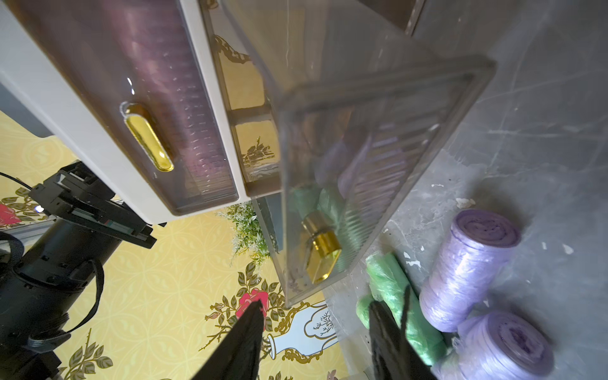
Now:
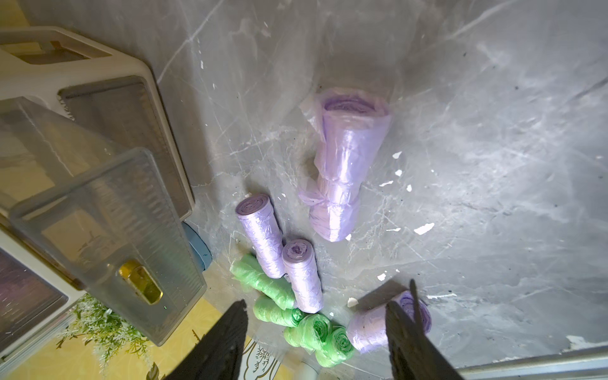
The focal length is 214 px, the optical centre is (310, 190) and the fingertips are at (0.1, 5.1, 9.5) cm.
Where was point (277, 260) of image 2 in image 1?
[460, 317]
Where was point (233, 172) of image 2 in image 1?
[465, 159]
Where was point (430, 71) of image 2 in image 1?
out of view
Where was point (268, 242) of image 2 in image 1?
[470, 289]
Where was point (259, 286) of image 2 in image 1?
[392, 303]
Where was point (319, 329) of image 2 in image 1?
out of view
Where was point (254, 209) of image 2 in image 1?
[493, 241]
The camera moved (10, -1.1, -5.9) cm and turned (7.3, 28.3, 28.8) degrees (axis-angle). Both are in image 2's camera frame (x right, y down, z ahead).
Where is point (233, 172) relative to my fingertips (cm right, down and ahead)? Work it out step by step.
Same point in image 1: (465, 159)
Lens distortion: small
Without the rotation = (465, 159) rotated by (-7.3, -28.3, -28.8) degrees = (320, 155)
Shift in x = 320 - 233 = 87 px
Pixels from centre = 320 - 310 = 10 px
Depth = (focal length * move right - pixels from centre * move ahead) / shift = (214 * 10 - 10 * (-5.9)) / 87 = (2140 - (-59)) / 87 = 2199 / 87 = 25.3 cm
Right of the camera = (x - centre x) * depth / focal length = (233 - 310) * 25.3 / 214 = -9.1 cm
Down from the camera = (y - centre y) * depth / focal length = (172 - 190) * 25.3 / 214 = -2.1 cm
From the fingertips = (right, down, depth) - fingertips = (-9.1, -2.1, 25.3) - (0.1, 5.1, 9.5) = (-9.2, -7.2, 15.8) cm
If I closed now, would that point be between the fingertips? no
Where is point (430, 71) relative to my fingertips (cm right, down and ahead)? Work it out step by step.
Same point in image 1: out of view, so can't triangulate
Depth: about 11.5 cm
Right of the camera: about 6.4 cm
Down from the camera: about -6.0 cm
From the fingertips = (right, down, depth) - fingertips = (6.4, -6.0, 11.5) - (0.1, 5.1, 9.5) = (6.3, -11.1, 2.0) cm
If I closed now, would that point be between the fingertips? no
